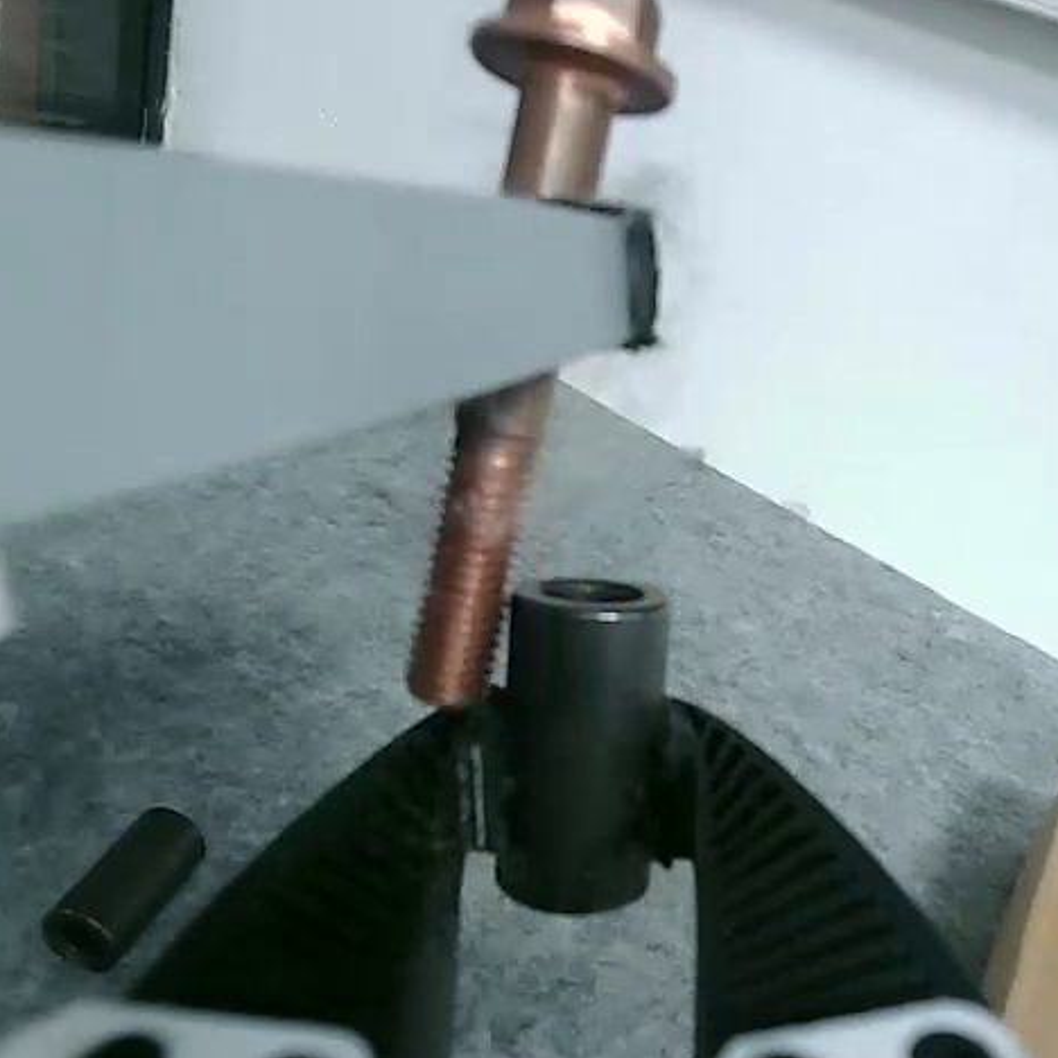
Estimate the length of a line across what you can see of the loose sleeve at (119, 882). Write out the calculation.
Real size ~ 1.8 cm
Edges: (97, 862), (155, 916)
Apparent size = sqrt((155 - 97)**2 + (916 - 862)**2) = 79 px
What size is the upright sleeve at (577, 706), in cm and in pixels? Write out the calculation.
Real size ~ 4.0 cm
Edges: (557, 911), (590, 580)
Apparent size = sqrt((590 - 557)**2 + (911 - 580)**2) = 333 px
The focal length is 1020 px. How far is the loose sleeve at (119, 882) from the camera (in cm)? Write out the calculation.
Depth = focal length * real size / apparent size = 1020 * 1.8 / 79 = 23.2 cm
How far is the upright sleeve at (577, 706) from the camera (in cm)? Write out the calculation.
Depth = focal length * real size / apparent size = 1020 * 4.0 / 333 = 12.3 cm
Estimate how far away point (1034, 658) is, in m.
0.467
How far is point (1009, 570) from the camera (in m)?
0.472
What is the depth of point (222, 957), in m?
0.079
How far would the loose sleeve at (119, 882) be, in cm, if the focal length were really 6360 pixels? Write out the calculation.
Depth = focal length * real size / apparent size = 6360 * 1.8 / 79 = 144.9 cm
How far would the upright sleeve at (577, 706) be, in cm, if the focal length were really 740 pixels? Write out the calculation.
Depth = focal length * real size / apparent size = 740 * 4.0 / 333 = 8.9 cm
